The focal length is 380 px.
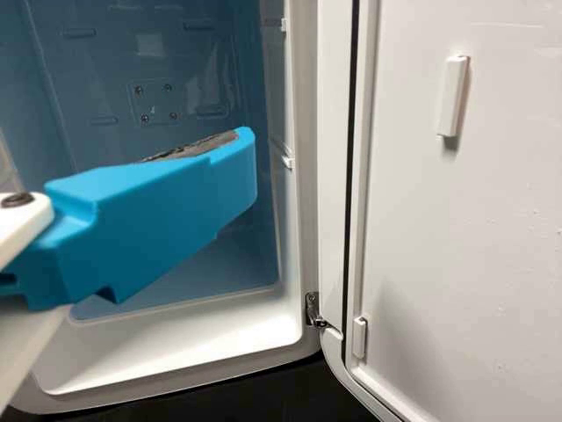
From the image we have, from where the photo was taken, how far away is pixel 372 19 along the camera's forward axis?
189 millimetres

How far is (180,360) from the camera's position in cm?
32.3

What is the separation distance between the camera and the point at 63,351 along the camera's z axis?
0.33 m

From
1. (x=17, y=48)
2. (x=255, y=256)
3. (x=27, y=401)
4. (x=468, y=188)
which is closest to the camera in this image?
(x=468, y=188)

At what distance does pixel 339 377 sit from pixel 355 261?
4.75 inches

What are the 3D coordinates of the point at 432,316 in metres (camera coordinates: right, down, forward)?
(0.089, 0.061, 0.222)

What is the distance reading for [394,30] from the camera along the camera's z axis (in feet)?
0.61

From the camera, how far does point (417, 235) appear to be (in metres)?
0.21

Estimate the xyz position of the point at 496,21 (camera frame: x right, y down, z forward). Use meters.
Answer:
(0.085, -0.073, 0.149)

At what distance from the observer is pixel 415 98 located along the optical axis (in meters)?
0.19

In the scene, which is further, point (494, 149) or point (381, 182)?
point (381, 182)

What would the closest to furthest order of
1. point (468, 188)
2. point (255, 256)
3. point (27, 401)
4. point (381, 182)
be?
point (468, 188) → point (381, 182) → point (27, 401) → point (255, 256)

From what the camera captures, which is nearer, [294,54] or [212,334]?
[294,54]

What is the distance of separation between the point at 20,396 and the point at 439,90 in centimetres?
35.2

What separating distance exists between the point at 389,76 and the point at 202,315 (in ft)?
0.90

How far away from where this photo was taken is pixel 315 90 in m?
0.24

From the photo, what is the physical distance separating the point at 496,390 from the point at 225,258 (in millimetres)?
301

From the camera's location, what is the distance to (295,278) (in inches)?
12.63

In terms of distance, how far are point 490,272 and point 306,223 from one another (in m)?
0.13

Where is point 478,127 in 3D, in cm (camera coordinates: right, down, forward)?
(8.7, -3.7, 16.8)

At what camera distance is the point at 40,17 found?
1.169 feet

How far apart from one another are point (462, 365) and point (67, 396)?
0.29 metres

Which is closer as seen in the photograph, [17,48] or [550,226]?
[550,226]
